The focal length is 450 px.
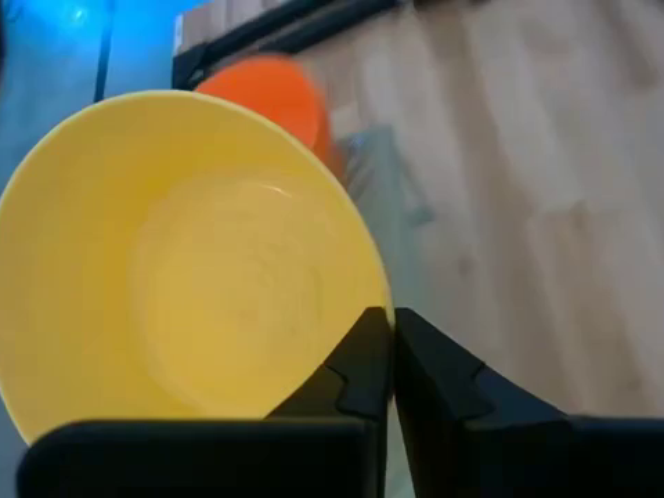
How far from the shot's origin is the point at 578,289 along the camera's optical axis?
1.092 feet

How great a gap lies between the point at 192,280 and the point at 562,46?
0.41 meters

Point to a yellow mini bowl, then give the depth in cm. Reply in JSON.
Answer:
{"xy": [169, 263], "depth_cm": 15.3}

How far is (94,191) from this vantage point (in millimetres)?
139

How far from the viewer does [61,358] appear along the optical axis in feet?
0.46

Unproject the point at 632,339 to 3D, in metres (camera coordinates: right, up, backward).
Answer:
(0.213, -0.064, -0.306)

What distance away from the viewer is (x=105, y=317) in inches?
5.98

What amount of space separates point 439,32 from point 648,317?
0.35 meters

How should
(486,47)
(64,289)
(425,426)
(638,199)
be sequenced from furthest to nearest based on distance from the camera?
(486,47) → (638,199) → (64,289) → (425,426)

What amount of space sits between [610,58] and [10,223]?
0.45 metres

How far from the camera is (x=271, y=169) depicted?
13.4cm

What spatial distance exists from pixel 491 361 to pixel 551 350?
0.146ft

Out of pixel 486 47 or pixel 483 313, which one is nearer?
pixel 483 313

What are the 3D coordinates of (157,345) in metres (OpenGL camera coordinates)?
(-0.060, -0.033, -0.155)

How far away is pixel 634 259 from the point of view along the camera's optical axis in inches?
12.67

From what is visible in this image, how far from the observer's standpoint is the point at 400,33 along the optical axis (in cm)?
50.0

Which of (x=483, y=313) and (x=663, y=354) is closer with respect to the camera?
(x=663, y=354)

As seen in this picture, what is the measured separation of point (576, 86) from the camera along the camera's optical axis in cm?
38.6
